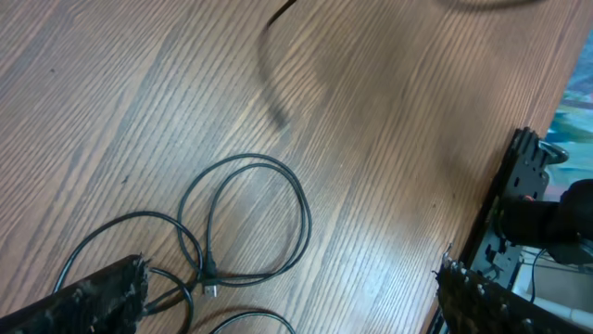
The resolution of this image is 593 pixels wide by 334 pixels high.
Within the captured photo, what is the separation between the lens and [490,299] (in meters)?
0.072

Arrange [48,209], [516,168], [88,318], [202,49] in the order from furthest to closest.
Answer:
[516,168] → [202,49] → [48,209] → [88,318]

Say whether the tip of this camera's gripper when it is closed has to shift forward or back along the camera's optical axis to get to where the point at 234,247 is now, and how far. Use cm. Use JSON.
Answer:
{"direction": "forward", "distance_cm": 25.5}

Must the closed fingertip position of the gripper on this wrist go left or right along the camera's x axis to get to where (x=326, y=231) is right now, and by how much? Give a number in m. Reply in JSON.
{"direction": "right", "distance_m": 0.038}

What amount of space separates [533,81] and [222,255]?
0.564 m

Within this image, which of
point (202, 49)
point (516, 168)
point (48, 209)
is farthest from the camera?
point (516, 168)

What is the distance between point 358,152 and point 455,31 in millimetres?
259

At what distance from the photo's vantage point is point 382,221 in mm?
406

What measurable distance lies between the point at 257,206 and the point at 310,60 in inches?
7.84

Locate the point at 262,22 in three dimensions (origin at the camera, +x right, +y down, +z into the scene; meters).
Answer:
(-0.044, -0.182, 0.377)

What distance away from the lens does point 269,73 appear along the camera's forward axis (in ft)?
1.231

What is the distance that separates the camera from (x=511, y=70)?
0.490 metres

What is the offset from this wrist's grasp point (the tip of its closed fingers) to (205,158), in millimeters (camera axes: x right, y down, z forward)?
(-105, -44, 252)

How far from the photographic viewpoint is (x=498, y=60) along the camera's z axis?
1.585 ft

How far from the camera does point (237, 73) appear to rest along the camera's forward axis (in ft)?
1.196

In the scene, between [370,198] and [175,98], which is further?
[370,198]

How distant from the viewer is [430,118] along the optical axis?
1.439 ft

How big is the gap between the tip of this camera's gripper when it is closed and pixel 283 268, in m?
0.283

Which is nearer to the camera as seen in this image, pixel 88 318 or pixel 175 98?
pixel 88 318

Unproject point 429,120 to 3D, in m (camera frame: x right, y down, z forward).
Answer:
(0.192, -0.069, 0.438)

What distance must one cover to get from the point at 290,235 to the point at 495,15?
48.5cm

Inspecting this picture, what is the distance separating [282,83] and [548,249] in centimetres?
37.2

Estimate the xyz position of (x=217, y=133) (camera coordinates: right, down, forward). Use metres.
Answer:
(-0.094, -0.040, 0.353)

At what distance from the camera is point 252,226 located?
358mm

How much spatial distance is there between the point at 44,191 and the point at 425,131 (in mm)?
467

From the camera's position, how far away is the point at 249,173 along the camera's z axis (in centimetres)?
36.1

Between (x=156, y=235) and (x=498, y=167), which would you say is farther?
(x=498, y=167)
